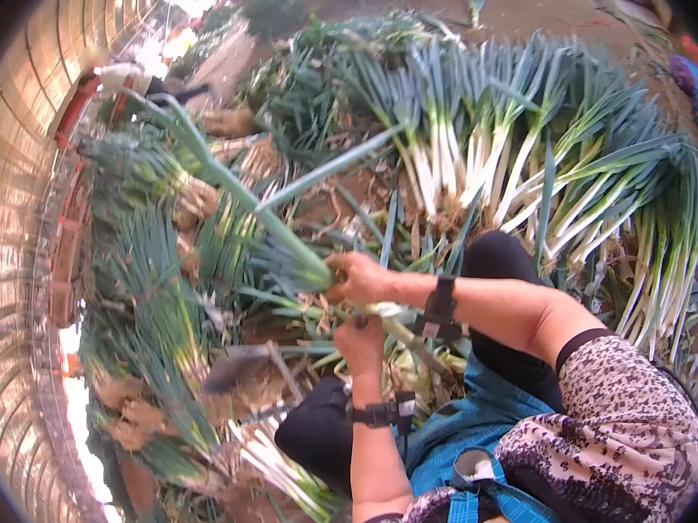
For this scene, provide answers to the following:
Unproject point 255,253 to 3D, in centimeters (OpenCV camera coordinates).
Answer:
(-42.8, -3.8, 117.2)

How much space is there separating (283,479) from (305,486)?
0.263ft

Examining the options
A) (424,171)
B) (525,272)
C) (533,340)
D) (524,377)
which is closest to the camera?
(533,340)

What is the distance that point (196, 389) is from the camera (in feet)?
3.271

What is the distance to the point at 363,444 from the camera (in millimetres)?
308

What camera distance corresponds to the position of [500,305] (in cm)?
27.8

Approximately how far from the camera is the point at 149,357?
0.914 metres

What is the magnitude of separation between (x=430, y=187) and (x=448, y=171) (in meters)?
0.084

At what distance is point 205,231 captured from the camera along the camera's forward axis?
1.129m

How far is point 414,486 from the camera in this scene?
280mm

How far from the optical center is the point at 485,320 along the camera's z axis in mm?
298

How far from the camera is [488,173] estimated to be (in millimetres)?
705

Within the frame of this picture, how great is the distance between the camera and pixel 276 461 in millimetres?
648

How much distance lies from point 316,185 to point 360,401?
3.307 feet

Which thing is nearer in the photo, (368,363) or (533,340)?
(533,340)

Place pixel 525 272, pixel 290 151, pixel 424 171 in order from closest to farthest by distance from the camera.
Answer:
pixel 525 272, pixel 424 171, pixel 290 151

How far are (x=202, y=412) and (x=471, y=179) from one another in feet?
4.864

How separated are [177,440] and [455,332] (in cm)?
146.3

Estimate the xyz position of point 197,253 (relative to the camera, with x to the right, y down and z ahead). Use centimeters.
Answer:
(-71.3, -4.0, 112.0)

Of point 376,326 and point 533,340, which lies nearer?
point 533,340

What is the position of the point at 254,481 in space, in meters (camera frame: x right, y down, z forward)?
(-0.509, 1.152, 0.990)

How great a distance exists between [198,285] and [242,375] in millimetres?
490
